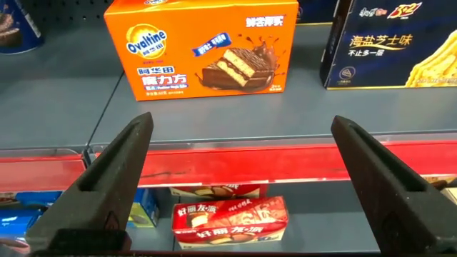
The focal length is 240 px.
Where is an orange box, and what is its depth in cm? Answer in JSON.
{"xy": [202, 47], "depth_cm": 23.0}
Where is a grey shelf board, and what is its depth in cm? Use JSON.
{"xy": [61, 77], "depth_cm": 31.9}
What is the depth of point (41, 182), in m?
0.238
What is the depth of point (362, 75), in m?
0.261
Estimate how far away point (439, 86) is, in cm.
27.0
